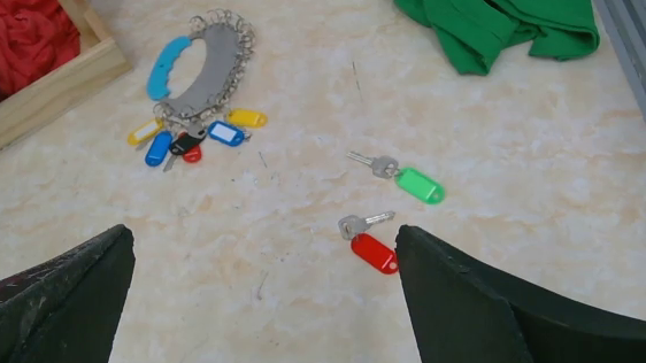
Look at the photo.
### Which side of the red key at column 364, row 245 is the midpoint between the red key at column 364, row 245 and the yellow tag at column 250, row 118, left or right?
left

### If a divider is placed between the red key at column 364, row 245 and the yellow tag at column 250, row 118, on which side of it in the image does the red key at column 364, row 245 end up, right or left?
right

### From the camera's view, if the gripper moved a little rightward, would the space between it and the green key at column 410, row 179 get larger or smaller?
smaller

